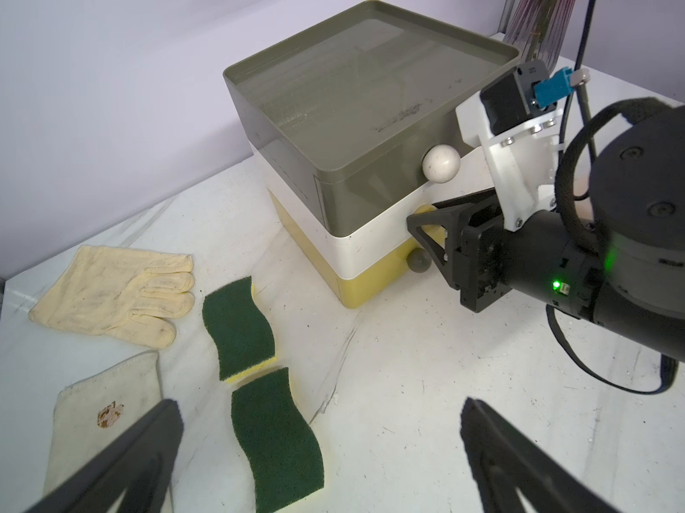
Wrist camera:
Of the grey knob at (419, 262) and the point at (369, 125), the shallower in depth is the point at (369, 125).
The estimated distance from the grey knob at (419, 262) to the white knob at (441, 163) is 14 cm.
The camera is separated from the cream glove at (116, 293) by 41 cm.
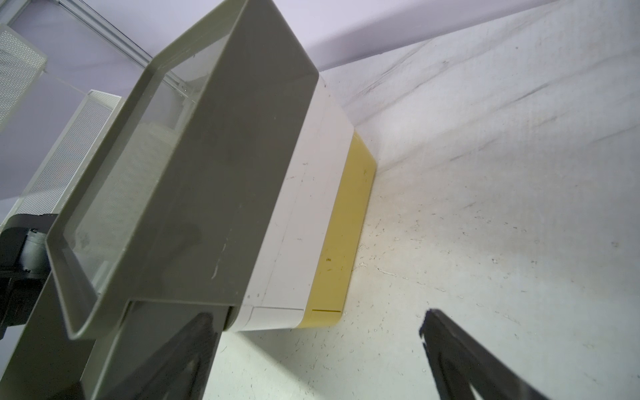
Of the point at (140, 341) and the point at (563, 372), the shallower in depth is the point at (140, 341).
The estimated distance from the olive drawer at (194, 172) to the point at (140, 341) is 7 cm.
The camera is separated from the olive drawer at (194, 172) by 11 cm.
